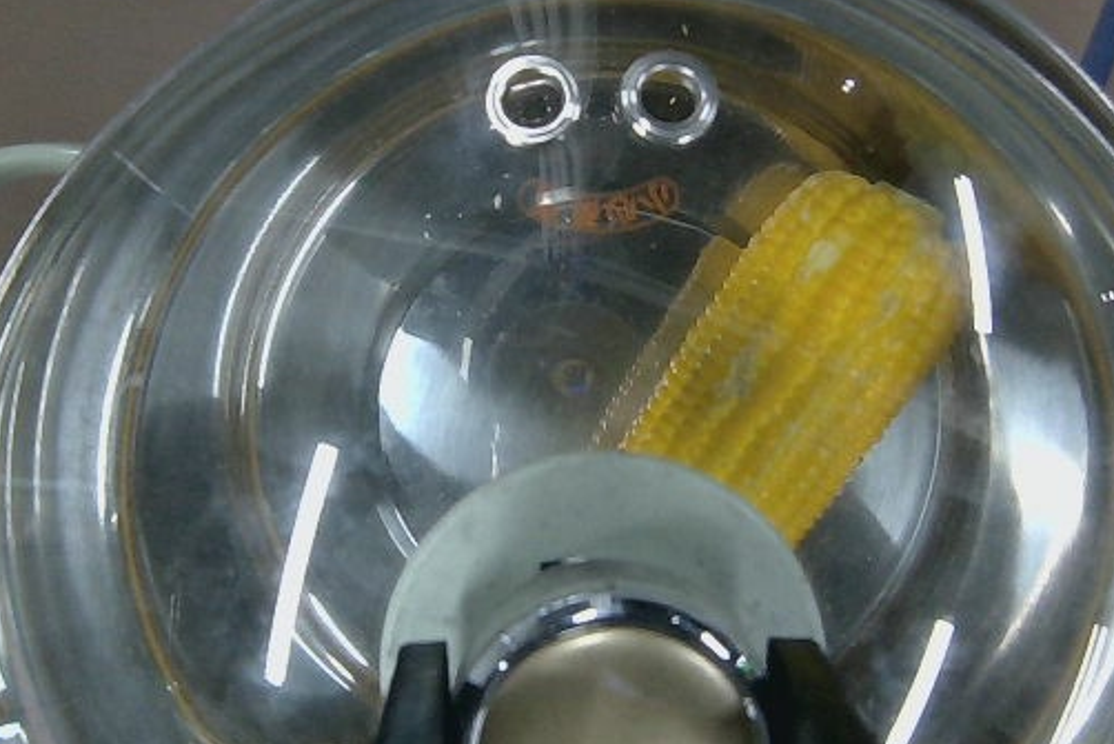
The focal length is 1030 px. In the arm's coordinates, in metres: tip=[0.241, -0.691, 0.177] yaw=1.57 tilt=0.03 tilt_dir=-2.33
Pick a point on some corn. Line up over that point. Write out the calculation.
Corn: at (817, 352)
Going straight down, the gripper lands at: (608, 705)
Gap right in the picture ≈ 0.053 m
Gap up in the picture ≈ 0.046 m
Picture right, in the arm's axes = (cos(yaw), sin(yaw)) = (cos(1.57), sin(1.57)) = (0.001, 1.000)
Picture up, in the arm's axes = (-sin(yaw), cos(yaw)) = (-1.000, 0.001)
Move = gap right * picture right + gap up * picture up = 0.053 * (0.001, 1.000) + 0.046 * (-1.000, 0.001) = (-0.046, 0.053) m
Target = tip + move = (0.241, -0.691) + (-0.046, 0.053) = (0.195, -0.638) m
Distance to move = sqrt((-0.046)^2 + 0.053^2) = 0.070 m
Already lined up (within 0.02 m)? 0.070 >= 0.02, so no
